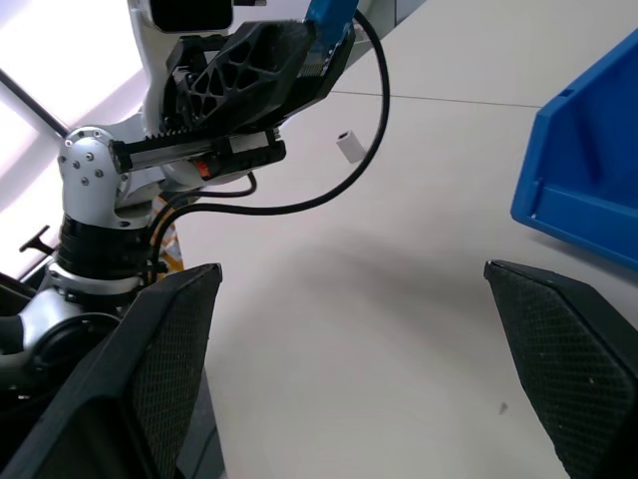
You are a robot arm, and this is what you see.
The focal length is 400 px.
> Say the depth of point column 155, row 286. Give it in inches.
3.1 inches
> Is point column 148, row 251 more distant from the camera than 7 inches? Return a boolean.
True
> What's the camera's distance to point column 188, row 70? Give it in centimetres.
17.0 centimetres
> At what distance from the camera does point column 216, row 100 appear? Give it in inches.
5.8 inches
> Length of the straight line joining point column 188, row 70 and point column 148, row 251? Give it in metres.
0.177 metres
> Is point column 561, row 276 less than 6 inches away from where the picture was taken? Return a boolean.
True
